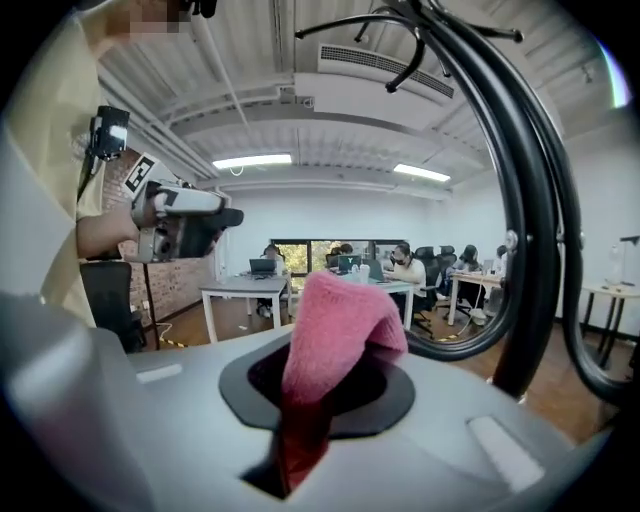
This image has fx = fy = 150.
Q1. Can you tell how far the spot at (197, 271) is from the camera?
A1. approximately 258 cm

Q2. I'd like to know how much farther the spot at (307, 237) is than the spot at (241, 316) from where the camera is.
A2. approximately 116 cm

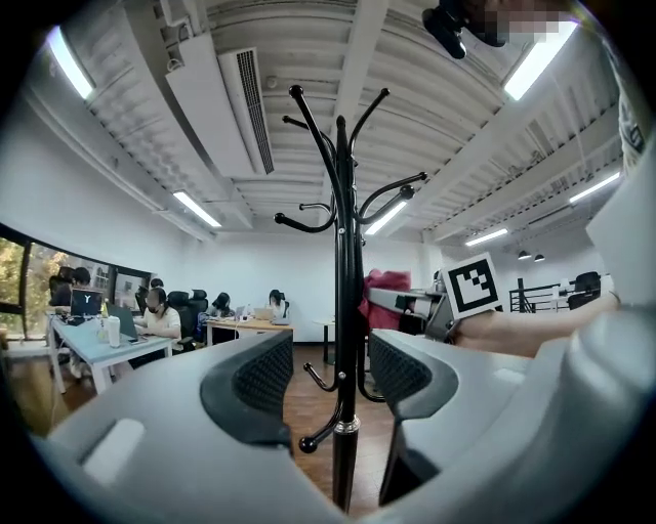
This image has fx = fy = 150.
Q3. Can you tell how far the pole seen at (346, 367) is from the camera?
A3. approximately 21 cm

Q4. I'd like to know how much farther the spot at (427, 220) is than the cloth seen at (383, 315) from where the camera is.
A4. approximately 327 cm

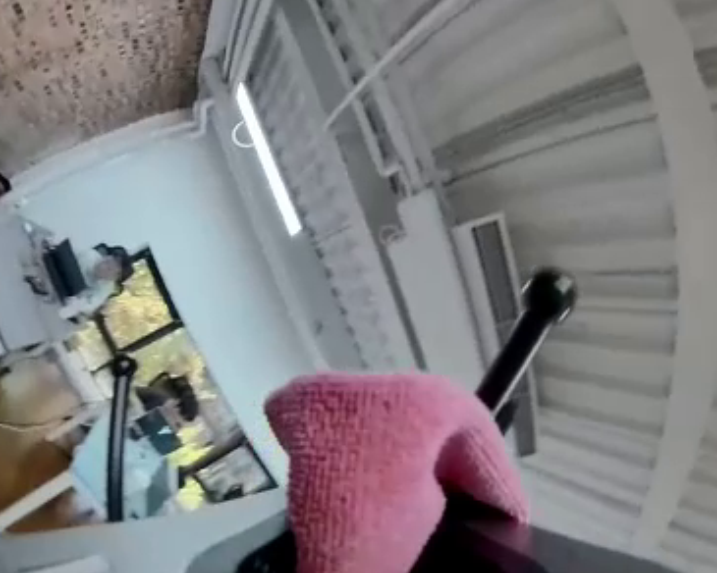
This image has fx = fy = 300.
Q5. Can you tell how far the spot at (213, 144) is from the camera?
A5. approximately 314 cm

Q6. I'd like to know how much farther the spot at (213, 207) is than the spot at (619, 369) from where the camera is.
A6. approximately 206 cm

